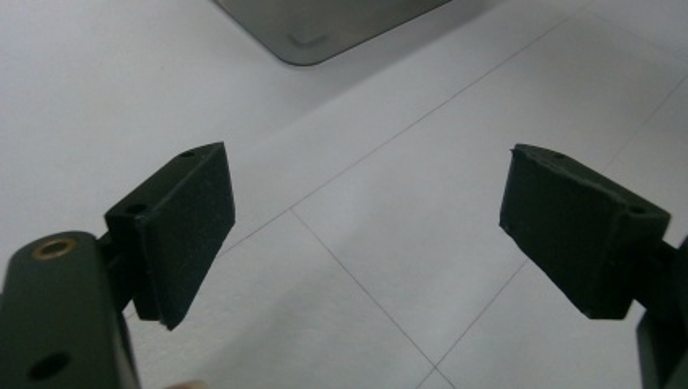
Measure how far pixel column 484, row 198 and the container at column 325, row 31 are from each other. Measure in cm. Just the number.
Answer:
15.6
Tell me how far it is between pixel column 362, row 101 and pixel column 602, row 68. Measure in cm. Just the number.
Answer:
18.4
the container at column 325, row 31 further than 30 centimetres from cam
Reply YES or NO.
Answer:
NO
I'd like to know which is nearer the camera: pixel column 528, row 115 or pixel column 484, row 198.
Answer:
pixel column 484, row 198
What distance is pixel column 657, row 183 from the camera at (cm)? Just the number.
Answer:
19.7
